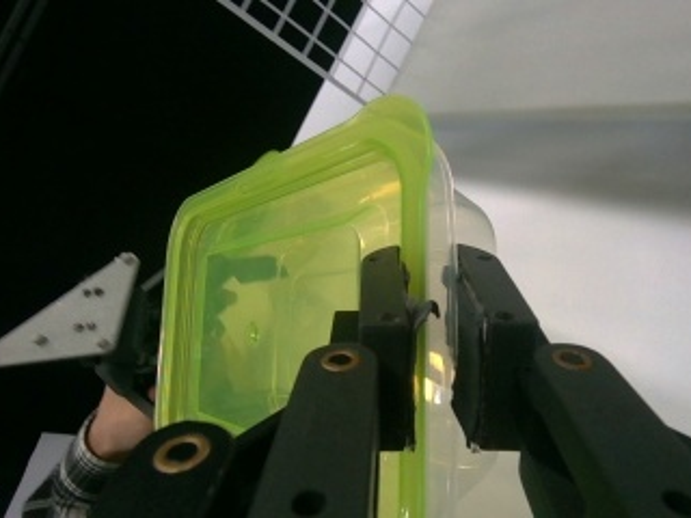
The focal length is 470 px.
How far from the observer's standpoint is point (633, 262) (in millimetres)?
180

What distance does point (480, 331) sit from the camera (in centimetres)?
7.8

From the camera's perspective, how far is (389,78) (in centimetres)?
42.1

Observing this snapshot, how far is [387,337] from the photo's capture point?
7.8 cm

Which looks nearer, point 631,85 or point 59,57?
point 631,85

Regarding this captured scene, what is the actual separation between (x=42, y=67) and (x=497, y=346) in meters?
1.159

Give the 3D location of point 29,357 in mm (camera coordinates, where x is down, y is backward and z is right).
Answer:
(54, -274, -174)

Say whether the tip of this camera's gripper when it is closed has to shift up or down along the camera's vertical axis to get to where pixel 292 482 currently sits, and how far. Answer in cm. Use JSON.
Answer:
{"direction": "down", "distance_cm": 1.8}

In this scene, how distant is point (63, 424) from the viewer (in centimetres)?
119.7

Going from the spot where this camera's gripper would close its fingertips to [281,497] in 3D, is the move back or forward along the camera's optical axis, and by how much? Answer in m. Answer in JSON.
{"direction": "back", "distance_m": 0.062}

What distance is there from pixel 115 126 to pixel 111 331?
0.910 meters

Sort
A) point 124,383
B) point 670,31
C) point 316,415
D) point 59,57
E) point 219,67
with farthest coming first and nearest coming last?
1. point 219,67
2. point 59,57
3. point 124,383
4. point 670,31
5. point 316,415

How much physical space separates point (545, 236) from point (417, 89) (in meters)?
0.173

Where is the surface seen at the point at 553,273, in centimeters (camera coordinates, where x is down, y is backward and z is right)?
(0.6, -20.9, 9.6)

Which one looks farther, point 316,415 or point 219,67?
point 219,67

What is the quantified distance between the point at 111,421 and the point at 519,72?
38.0 cm

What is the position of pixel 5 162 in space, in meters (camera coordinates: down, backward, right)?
(-0.191, -0.989, -0.673)

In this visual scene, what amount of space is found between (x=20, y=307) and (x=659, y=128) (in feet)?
4.033

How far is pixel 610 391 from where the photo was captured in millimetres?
62

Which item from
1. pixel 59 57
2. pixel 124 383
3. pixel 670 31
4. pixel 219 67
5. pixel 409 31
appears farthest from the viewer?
pixel 219 67

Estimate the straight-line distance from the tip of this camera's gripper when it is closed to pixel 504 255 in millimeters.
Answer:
141

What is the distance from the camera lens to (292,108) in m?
1.197

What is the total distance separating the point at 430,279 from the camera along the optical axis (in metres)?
0.096

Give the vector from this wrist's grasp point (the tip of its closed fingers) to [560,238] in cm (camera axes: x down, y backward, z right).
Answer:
(-1.6, -10.1, 8.2)

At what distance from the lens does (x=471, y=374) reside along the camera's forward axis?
8.1cm

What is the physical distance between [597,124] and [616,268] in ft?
0.255
